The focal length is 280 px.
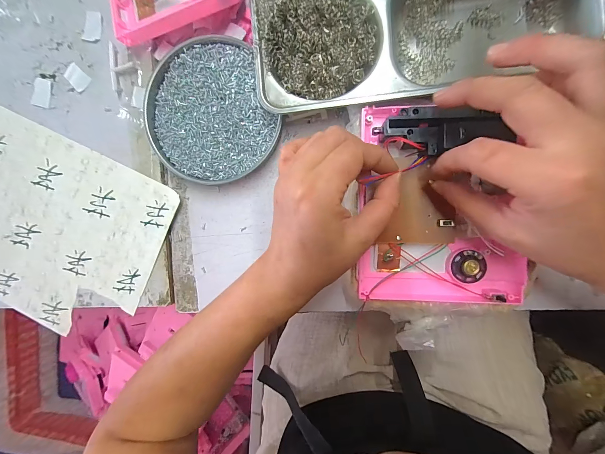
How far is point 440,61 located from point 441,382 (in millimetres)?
363

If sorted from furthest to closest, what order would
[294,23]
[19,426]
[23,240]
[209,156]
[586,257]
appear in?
[19,426]
[23,240]
[209,156]
[294,23]
[586,257]

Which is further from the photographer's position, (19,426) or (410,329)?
(19,426)

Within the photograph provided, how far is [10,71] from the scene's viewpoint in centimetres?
31.1

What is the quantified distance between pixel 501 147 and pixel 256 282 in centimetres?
18.1

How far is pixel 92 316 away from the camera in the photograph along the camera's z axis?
807 mm

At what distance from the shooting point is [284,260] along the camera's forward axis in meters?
0.198

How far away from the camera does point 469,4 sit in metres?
0.251

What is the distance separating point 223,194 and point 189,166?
0.140 ft

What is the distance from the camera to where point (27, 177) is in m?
0.314

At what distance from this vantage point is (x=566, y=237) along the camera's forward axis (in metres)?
0.147

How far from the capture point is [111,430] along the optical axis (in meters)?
0.228

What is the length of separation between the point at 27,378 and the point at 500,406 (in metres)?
1.235

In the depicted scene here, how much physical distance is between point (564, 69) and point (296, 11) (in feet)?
0.640

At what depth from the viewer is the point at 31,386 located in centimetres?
87.1

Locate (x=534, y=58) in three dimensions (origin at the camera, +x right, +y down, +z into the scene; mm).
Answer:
(126, -91, 151)

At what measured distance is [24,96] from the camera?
12.29 inches

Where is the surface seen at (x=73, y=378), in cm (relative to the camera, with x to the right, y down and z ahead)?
(-64.3, 42.5, 77.9)

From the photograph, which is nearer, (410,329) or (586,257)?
(586,257)

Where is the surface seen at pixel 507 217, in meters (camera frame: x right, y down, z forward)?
(0.127, -0.006, 0.173)

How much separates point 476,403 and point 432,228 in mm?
248

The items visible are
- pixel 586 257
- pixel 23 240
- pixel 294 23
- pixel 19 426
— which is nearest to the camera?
pixel 586 257

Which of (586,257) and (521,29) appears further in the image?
(521,29)
